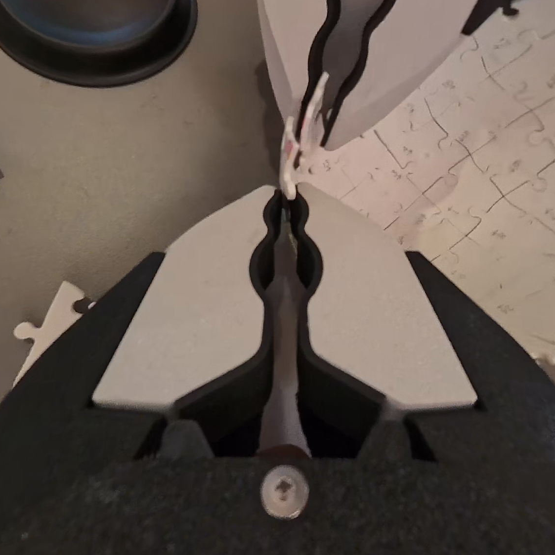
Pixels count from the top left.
In the comparison between the spot at pixel x=430, y=441 and the spot at pixel x=75, y=99, the closer to the camera is the spot at pixel x=430, y=441.
The z-distance from the camera to the spot at pixel x=284, y=348 is 6.6 inches.
The spot at pixel x=74, y=110 sits 6.3 inches from the camera.
